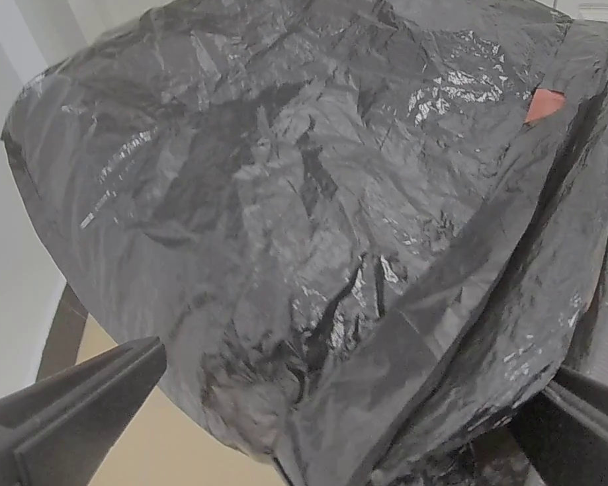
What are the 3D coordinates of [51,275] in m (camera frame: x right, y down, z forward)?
(-0.507, 0.084, 0.610)

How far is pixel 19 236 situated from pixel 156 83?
0.565 meters

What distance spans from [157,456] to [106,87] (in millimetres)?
575

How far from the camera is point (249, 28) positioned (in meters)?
0.207

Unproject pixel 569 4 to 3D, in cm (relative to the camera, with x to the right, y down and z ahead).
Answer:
(47.0, -39.6, 40.2)

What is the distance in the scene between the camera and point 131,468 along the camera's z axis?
50.5 cm

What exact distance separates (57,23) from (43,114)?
1.367 ft

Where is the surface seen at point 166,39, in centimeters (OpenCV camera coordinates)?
(-9.7, -13.6, 20.0)

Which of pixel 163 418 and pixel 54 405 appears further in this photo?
pixel 163 418

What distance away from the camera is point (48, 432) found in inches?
2.11

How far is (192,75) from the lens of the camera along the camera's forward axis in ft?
0.613

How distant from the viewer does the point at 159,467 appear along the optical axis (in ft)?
1.651

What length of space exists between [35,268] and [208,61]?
0.610 m

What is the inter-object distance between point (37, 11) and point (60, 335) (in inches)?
23.11

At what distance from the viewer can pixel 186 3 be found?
0.222 metres

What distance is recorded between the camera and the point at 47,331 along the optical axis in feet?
1.884

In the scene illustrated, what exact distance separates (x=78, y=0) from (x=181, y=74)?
0.426m

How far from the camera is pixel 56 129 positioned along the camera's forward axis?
169 millimetres

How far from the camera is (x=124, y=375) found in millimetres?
80
